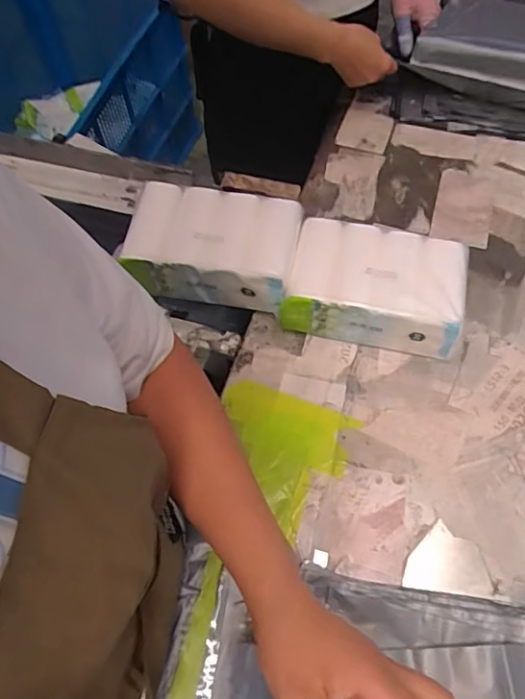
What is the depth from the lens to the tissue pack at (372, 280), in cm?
68.9
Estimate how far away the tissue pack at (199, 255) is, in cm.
71.2
